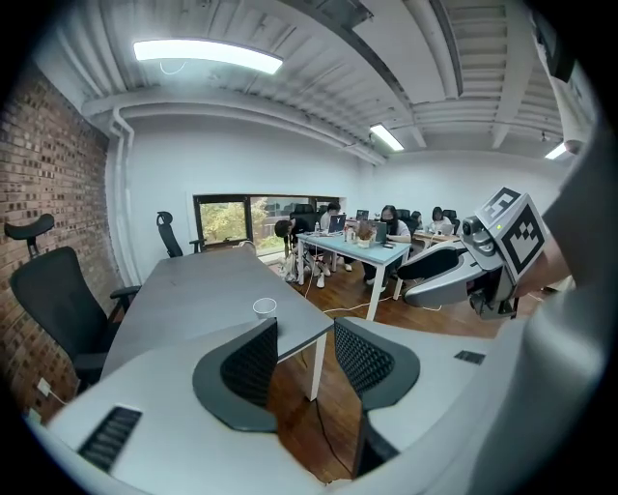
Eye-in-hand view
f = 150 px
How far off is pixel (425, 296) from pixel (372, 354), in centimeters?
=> around 14.0 centimeters
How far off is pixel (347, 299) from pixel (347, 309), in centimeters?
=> around 19.3 centimeters
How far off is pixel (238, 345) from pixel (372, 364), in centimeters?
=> around 6.6 centimeters
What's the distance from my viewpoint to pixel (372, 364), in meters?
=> around 0.057 meters
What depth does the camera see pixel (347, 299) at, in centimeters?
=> around 175.4 centimeters
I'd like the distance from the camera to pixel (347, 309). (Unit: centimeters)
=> around 157.9 centimeters
